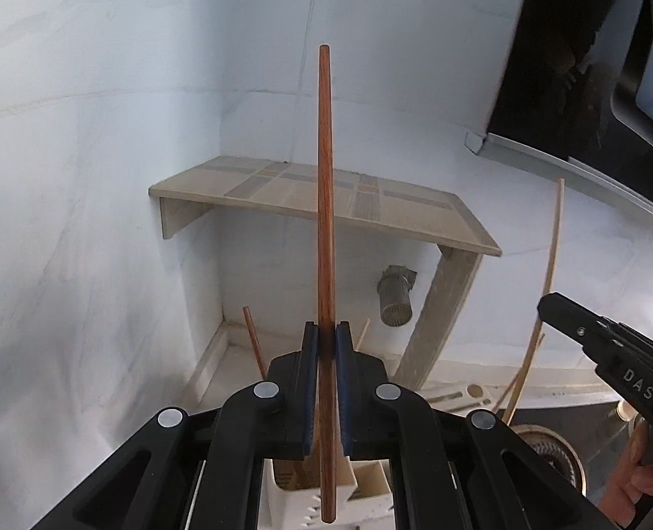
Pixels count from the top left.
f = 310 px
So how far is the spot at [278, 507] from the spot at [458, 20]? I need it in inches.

~19.7 inches

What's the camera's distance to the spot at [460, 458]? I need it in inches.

~2.4 inches

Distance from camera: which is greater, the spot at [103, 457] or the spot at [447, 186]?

The spot at [447, 186]

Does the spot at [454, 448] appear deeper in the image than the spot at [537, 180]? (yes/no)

No

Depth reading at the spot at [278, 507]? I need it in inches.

~7.1 inches

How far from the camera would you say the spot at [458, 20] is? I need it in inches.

~9.5 inches

